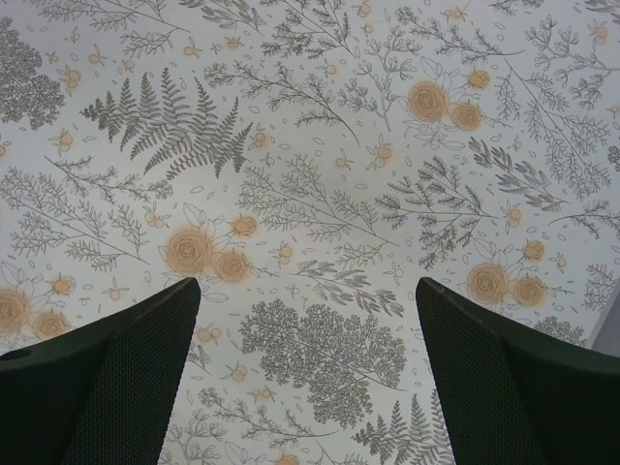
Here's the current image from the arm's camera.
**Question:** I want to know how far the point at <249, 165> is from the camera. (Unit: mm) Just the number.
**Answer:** 353

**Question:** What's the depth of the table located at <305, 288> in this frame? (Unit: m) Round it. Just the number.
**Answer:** 0.35

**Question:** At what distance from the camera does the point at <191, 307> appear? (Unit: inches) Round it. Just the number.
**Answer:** 5

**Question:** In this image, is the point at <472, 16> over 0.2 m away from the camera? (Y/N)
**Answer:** Y

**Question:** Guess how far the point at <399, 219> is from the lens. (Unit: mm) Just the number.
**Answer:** 357

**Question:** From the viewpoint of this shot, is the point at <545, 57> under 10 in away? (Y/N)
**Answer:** N

